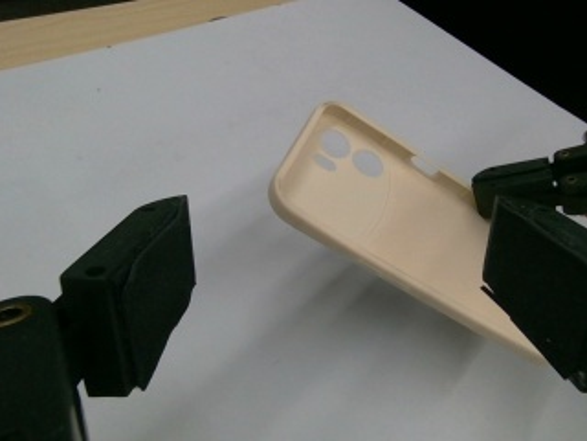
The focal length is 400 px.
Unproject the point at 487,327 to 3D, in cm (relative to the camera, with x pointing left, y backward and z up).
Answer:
(-9.2, -18.4, -5.1)

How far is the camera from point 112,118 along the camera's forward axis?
30.3 cm

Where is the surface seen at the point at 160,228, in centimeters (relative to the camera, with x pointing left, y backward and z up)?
(2.8, -8.6, -0.2)

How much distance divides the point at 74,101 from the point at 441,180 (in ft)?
0.884

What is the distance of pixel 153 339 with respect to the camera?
8.2 centimetres

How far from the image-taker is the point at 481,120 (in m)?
0.408

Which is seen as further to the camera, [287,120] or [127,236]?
[287,120]

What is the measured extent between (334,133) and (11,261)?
0.622ft

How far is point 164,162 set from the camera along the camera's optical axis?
28.7 centimetres

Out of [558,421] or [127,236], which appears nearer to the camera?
[127,236]

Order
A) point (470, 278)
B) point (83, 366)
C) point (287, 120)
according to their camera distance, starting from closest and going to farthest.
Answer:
point (83, 366) < point (470, 278) < point (287, 120)

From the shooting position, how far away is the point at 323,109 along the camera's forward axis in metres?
0.216

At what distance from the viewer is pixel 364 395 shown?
8.52 inches

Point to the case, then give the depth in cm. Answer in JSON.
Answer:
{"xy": [386, 228], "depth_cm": 19.9}

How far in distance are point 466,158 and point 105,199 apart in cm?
30.3

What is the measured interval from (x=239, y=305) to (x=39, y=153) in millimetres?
169

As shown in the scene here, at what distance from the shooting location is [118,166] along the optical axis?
278 millimetres

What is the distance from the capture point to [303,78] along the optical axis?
38.5 cm
